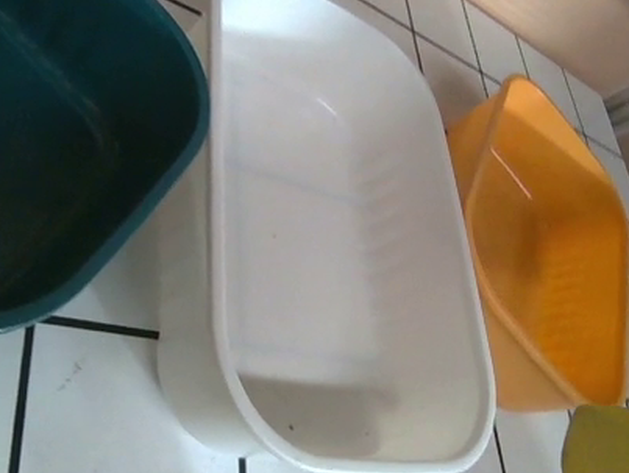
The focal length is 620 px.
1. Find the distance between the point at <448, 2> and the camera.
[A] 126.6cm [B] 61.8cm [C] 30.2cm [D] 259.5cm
B
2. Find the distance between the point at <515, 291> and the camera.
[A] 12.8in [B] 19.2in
B
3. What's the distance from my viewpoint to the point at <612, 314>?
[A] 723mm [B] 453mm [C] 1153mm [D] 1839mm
B
